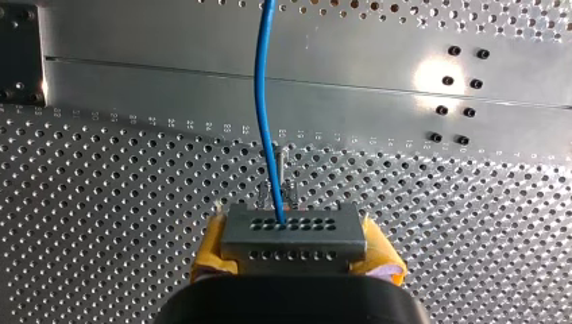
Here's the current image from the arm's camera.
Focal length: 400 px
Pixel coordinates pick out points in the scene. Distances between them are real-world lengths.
Input: Measure how far pixel x=331, y=30 and pixel x=57, y=154 are from each other.
Output: About 32.2 cm
Input: I need the actual distance from pixel x=10, y=89 to pixel x=375, y=142, not the on-screen one.
Output: About 38.6 cm
Input: Give me the range from the camera to pixel x=331, y=30.
Output: About 40.9 cm
Input: i need the depth for pixel x=10, y=89
Output: About 41.8 cm
